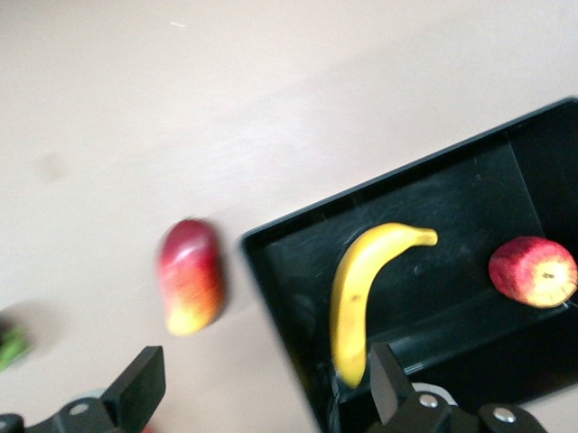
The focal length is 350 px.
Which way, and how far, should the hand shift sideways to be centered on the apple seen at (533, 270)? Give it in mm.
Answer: 243 millimetres right.
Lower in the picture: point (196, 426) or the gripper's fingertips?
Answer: Point (196, 426).
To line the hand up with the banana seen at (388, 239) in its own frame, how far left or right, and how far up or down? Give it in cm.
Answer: 10.4 centimetres right, 2.8 centimetres up.
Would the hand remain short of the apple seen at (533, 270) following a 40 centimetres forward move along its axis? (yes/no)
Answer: No.
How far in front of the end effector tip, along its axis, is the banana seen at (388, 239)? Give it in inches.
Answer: About 7.0 inches.
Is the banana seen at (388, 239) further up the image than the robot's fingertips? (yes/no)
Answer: Yes.
